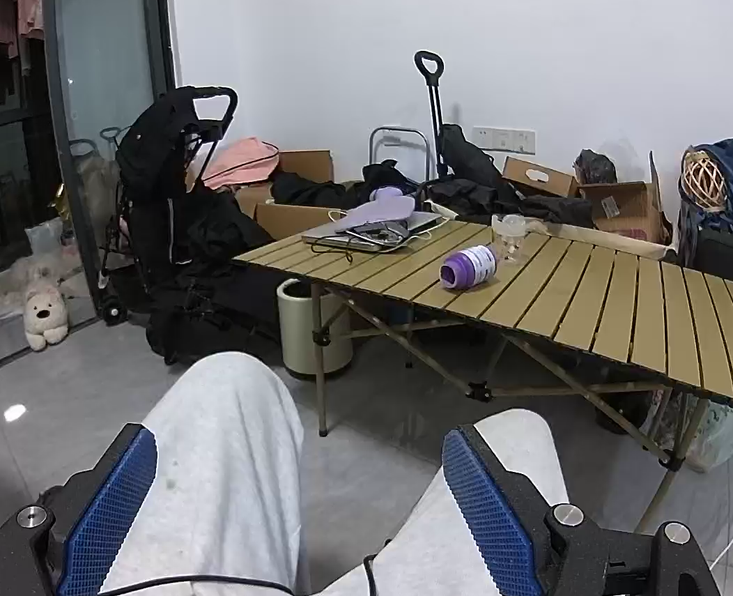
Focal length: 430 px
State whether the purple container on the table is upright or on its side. On its side
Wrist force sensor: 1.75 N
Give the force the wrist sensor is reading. The wrist force sensor reads 1.75 N.
what is distance of the purple bottle @ (468, 265) to the camera
Tell me briefly. Roughly 0.70 m.
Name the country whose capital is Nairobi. Kenya
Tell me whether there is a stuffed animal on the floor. Yes, a pale stuffed animal is sitting on the floor at the left.
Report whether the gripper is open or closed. Open
